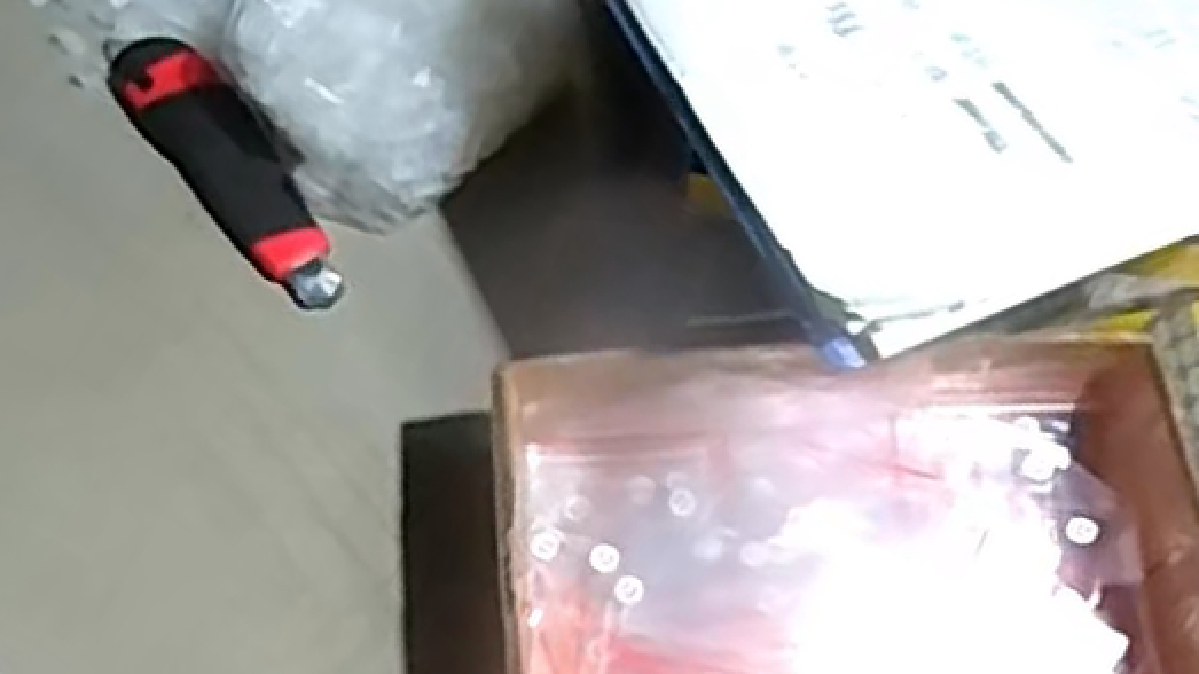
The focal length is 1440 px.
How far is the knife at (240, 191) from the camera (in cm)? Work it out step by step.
Edge pixels: (129, 45), (341, 297)
True size across the view ≈ 14.7 cm
Size in pixels = √((341 − 129)² + (297 − 45)²) = 329 px
Distance = focal length × true size / size in pixels = 1440 × 14.7 / 329 = 64.3 cm
